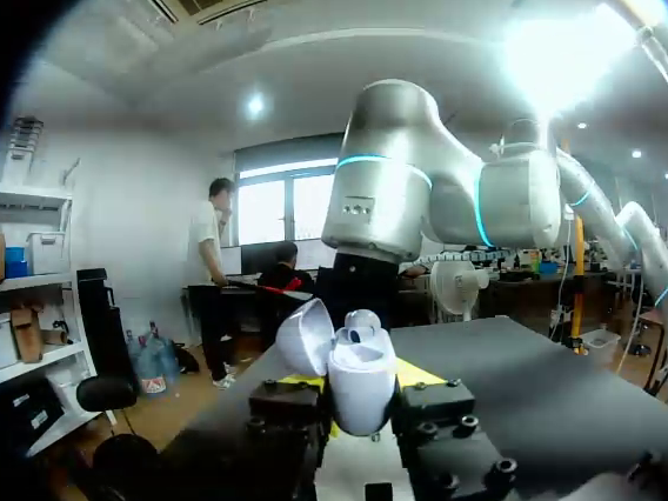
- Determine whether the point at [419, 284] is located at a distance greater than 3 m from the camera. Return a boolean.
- False
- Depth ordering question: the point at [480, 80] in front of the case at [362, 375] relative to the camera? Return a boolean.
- False
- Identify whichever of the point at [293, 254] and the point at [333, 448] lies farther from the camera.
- The point at [293, 254]
